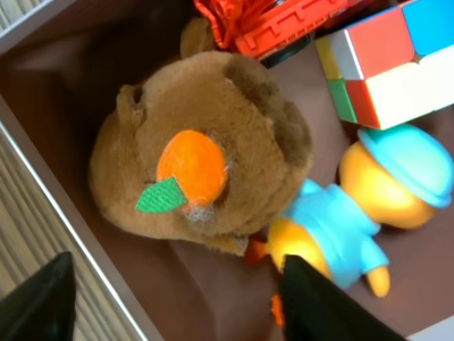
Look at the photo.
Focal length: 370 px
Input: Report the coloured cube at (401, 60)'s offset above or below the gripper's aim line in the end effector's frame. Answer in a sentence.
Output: The TCP, moving up or down in the end effector's frame to center on the coloured cube at (401, 60), needs to go 34 millimeters up.
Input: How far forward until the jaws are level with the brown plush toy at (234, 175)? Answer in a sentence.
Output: The forward offset of the brown plush toy from the gripper's fingertips along the gripper's axis is 32 millimeters.
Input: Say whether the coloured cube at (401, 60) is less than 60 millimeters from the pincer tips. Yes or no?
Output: No.
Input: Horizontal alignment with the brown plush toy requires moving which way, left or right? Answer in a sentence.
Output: The brown plush toy lies to the gripper's right.
